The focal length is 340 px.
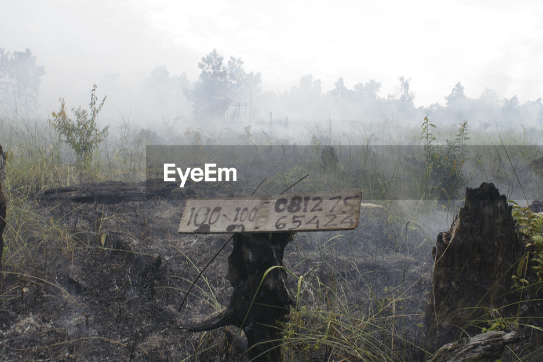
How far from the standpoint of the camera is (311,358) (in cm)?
191

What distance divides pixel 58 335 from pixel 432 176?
4.52 meters

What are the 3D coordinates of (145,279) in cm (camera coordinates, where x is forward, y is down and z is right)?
(263, 77, -99)

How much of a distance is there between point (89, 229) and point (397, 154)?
199 inches

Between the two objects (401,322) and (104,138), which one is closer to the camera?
(401,322)

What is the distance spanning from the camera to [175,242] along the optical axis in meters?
3.33

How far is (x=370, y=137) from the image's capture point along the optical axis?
8787 mm

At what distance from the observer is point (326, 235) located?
392cm

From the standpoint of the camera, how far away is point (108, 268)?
2.75 meters

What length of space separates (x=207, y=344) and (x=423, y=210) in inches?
129

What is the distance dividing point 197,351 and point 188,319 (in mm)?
435

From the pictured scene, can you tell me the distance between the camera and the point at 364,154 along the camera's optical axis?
19.2 feet

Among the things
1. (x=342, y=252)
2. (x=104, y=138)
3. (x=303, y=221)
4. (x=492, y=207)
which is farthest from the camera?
(x=104, y=138)

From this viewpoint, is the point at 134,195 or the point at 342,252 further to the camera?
the point at 134,195

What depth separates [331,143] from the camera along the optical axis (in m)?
8.36

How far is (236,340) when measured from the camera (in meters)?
1.84

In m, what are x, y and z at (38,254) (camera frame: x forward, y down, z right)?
(2.84, 0.63, -2.00)

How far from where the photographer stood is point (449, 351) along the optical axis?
1271 mm

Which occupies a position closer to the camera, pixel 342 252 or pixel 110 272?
pixel 110 272

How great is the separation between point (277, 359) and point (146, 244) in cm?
184

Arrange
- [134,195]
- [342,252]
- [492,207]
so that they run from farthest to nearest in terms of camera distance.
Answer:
[134,195] > [342,252] > [492,207]

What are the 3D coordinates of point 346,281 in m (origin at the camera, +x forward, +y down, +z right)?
(2.74, 0.80, 0.59)

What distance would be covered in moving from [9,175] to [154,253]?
2110 mm
